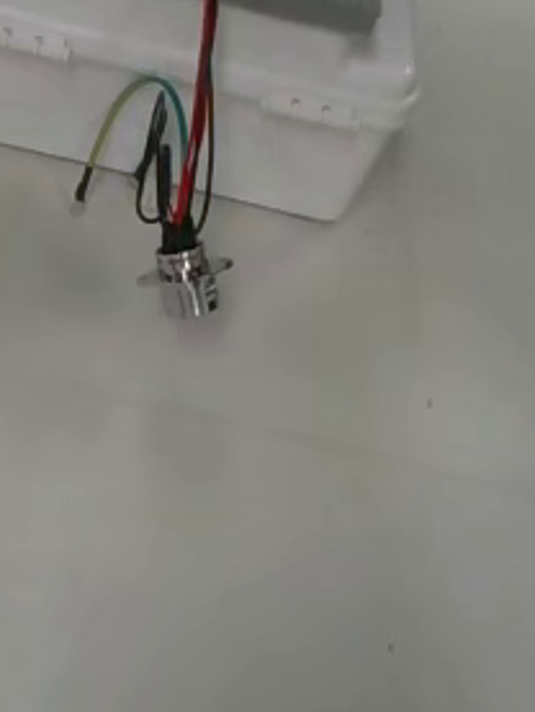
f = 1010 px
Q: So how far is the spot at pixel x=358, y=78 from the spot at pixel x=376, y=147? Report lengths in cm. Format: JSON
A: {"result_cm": 4.5}
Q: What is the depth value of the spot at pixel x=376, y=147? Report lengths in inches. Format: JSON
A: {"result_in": 20.6}
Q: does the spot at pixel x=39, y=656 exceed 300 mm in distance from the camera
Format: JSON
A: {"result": true}
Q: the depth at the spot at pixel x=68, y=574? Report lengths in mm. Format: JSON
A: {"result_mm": 432}
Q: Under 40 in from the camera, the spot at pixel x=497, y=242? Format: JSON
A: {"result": true}
